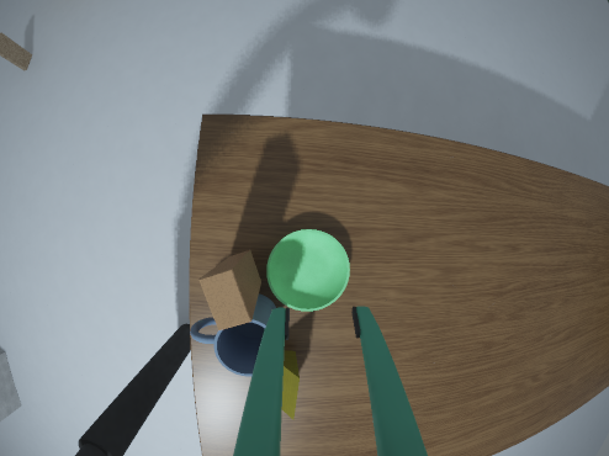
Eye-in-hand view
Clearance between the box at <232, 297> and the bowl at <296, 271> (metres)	0.010
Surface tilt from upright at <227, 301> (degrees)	90
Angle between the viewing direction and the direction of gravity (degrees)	6
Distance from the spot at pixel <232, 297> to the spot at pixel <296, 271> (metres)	0.160
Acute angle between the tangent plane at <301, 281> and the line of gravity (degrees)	89
